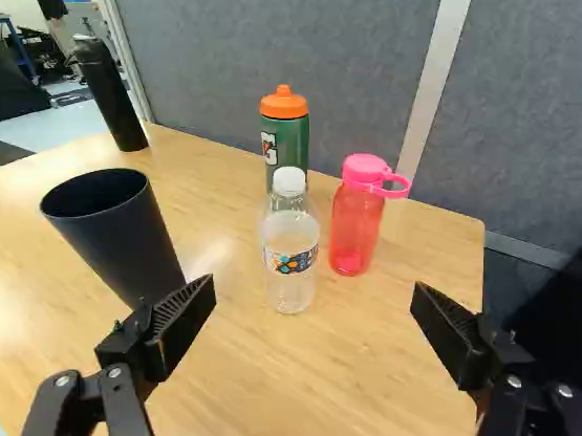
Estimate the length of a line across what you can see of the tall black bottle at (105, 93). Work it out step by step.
Actual size ≈ 6.9 cm
Edges: (95, 98), (122, 86)
Size in the image = sqrt((122 - 95)^2 + (98 - 86)^2) = 30 px
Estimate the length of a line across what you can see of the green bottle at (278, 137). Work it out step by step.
Actual size ≈ 7.1 cm
Edges: (261, 138), (308, 137)
Size in the image = sqrt((308 - 261)^2 + (138 - 137)^2) = 47 px
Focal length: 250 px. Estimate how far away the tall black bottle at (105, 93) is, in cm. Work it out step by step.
Distance from the camera = focal length * actual size / size in the image = 250 * 6.9 / 30 = 57.5 cm
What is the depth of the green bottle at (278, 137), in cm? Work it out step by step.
Distance from the camera = focal length * actual size / size in the image = 250 * 7.1 / 47 = 37.8 cm
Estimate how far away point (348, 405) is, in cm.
25.8
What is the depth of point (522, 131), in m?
0.41
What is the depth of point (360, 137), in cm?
55.4
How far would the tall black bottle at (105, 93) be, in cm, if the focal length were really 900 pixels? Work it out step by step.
Distance from the camera = focal length * actual size / size in the image = 900 * 6.9 / 30 = 207.0 cm
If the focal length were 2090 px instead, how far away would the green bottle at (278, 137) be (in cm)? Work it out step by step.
Distance from the camera = focal length * actual size / size in the image = 2090 * 7.1 / 47 = 315.7 cm
